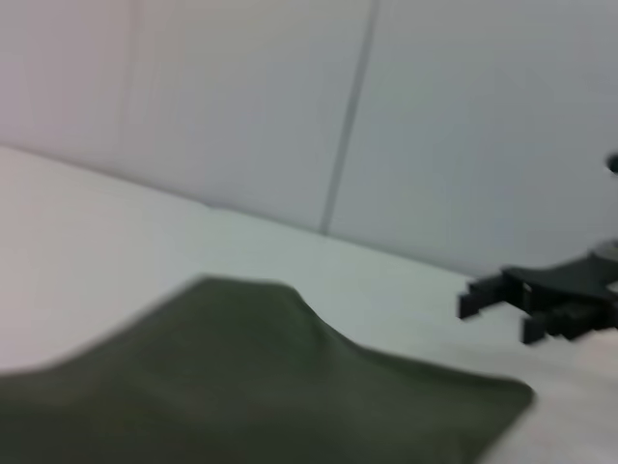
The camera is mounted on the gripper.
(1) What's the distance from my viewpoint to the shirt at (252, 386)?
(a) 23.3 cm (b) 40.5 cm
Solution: (b) 40.5 cm
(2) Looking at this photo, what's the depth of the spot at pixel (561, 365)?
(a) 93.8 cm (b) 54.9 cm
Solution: (b) 54.9 cm
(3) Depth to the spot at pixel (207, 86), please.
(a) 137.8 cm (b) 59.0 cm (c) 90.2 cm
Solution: (c) 90.2 cm
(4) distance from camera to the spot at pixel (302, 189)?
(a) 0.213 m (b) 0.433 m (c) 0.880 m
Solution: (c) 0.880 m
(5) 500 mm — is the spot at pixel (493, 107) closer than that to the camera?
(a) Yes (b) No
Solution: (b) No
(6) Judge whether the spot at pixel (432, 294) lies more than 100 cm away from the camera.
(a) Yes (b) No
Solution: (b) No
